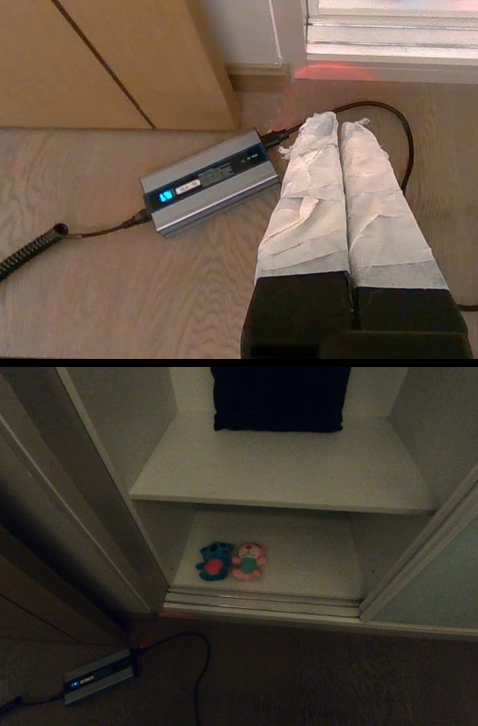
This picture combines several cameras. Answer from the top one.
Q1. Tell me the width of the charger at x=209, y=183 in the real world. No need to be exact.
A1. 109 millimetres

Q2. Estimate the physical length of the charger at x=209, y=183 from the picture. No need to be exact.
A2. 228 millimetres

